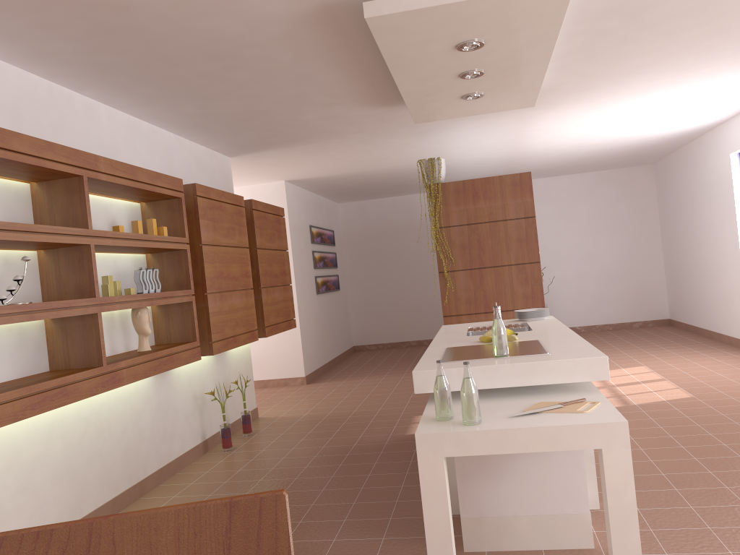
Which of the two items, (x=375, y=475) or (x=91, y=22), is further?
(x=375, y=475)

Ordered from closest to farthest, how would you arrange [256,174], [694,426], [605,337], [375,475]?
[375,475]
[694,426]
[256,174]
[605,337]

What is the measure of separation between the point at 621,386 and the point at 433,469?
4074mm

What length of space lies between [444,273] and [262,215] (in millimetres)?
1712

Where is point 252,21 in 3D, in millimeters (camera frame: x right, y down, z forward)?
(-559, -1220, 3052)

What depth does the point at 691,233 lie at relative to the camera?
8.45 meters

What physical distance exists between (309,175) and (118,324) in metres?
4.15

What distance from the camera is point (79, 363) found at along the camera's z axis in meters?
3.19

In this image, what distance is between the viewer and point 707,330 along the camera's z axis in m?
8.21

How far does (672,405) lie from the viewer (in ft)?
16.1

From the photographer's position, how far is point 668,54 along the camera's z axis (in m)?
4.28

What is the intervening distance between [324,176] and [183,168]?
2.89 metres

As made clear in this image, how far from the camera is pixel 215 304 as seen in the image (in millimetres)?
4550

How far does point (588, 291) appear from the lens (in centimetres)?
1008

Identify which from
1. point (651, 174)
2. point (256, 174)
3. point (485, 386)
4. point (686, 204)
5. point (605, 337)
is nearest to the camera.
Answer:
point (485, 386)

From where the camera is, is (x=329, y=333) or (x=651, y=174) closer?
(x=329, y=333)

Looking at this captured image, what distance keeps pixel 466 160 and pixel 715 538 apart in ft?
18.6

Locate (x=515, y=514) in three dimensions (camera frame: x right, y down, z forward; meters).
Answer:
(0.62, 1.01, 2.73)

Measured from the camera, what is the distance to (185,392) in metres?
4.75

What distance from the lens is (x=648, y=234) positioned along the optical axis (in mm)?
9912

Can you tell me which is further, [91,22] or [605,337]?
[605,337]

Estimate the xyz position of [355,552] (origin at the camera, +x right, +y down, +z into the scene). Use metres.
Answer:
(-0.06, 1.24, 2.89)

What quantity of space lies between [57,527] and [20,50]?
3.25 meters
